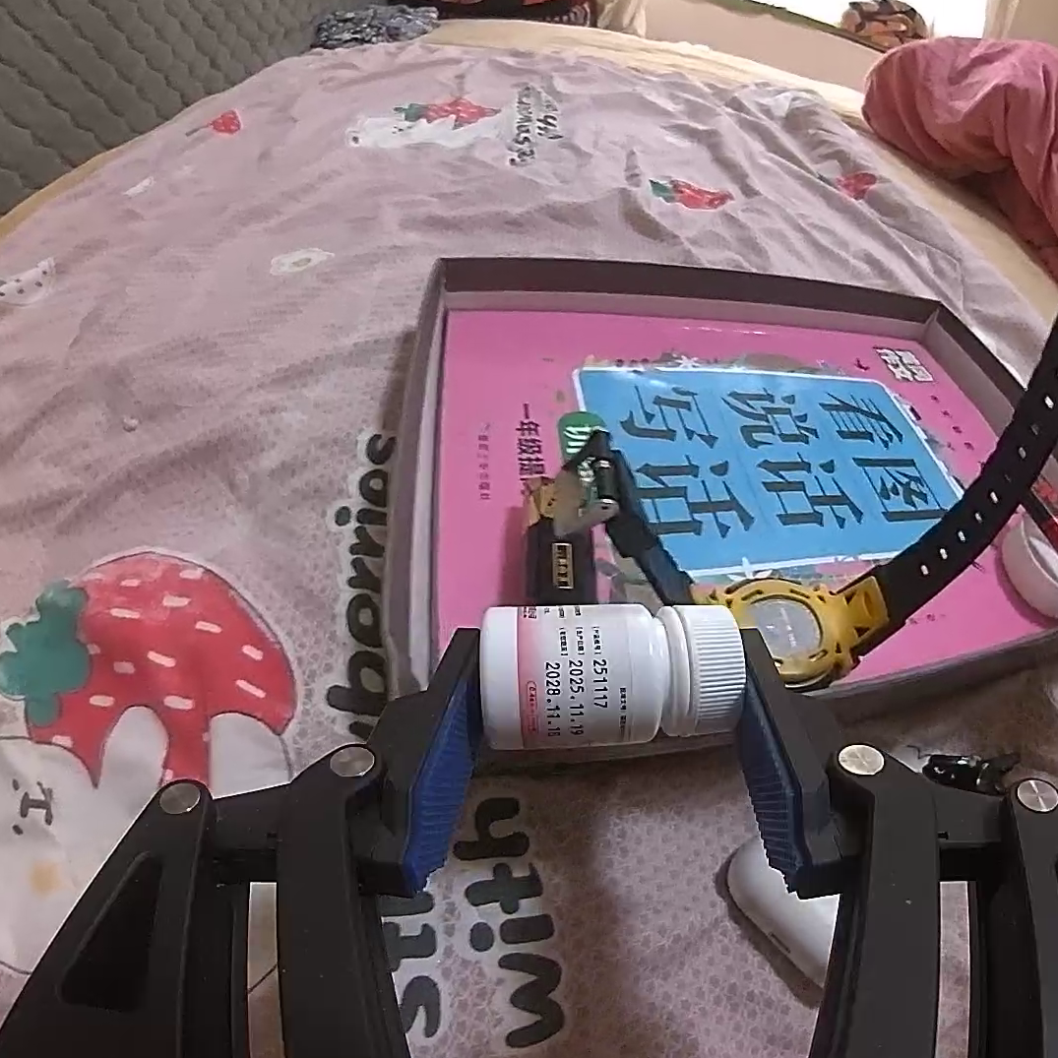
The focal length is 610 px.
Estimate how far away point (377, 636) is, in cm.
16.8
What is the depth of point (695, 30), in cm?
218.3
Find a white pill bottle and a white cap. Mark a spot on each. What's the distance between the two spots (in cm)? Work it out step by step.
White pill bottle: at (565, 675), depth ≈ 9.5 cm
White cap: at (702, 636), depth ≈ 10.1 cm
Difference in the image plane ≈ 2.3 cm
Depth difference = 10.1 − 9.5 = 0.6 cm
Straight-line distance = √(difference in the image plane² + depth difference²) = √(2.3² + 0.6²) = 2.4 cm
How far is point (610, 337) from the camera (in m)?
0.291
